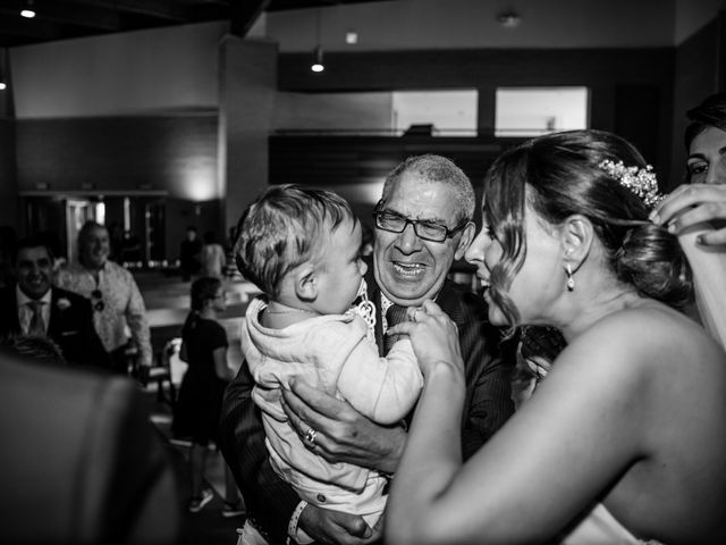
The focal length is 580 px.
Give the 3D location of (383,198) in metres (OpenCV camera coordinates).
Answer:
(0.07, -0.26, 2.05)

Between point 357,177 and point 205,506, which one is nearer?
point 205,506

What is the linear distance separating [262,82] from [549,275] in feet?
48.1

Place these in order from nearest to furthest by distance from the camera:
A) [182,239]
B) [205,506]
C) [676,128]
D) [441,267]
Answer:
[441,267]
[205,506]
[676,128]
[182,239]

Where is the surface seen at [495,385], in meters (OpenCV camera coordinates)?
(0.37, 0.32, 1.64)

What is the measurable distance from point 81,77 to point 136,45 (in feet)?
6.34

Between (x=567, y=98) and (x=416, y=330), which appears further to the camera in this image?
(x=567, y=98)

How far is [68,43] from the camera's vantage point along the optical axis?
52.6 ft

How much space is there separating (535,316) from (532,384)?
963mm

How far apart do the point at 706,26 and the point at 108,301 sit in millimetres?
12997

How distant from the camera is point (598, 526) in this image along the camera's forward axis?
1.06 m

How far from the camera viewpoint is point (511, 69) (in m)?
14.5

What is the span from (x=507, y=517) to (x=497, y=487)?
4 cm

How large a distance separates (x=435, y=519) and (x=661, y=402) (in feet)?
1.33

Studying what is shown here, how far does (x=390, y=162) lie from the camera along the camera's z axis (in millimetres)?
14617

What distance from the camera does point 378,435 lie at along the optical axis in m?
1.37

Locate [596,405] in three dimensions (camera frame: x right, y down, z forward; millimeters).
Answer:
(351, 201, 879)

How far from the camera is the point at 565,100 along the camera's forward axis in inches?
676

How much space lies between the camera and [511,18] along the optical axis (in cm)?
1418

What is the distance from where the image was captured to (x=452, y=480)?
35.4 inches

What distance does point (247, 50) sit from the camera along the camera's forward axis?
47.5ft

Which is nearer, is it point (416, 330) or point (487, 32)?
point (416, 330)

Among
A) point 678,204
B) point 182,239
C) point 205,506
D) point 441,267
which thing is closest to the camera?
point 678,204
